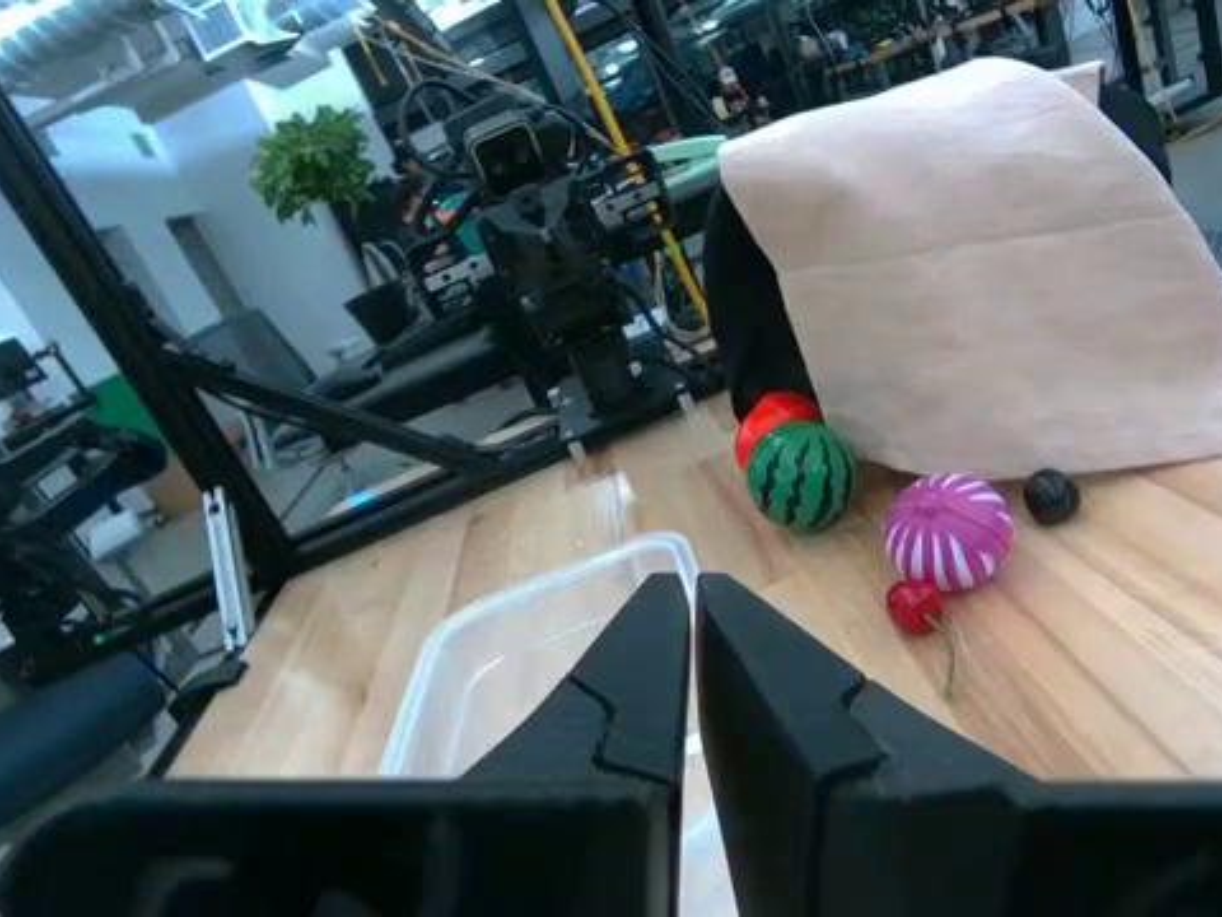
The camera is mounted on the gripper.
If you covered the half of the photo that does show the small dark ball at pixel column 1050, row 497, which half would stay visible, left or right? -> left
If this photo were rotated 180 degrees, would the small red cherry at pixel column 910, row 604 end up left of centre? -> yes
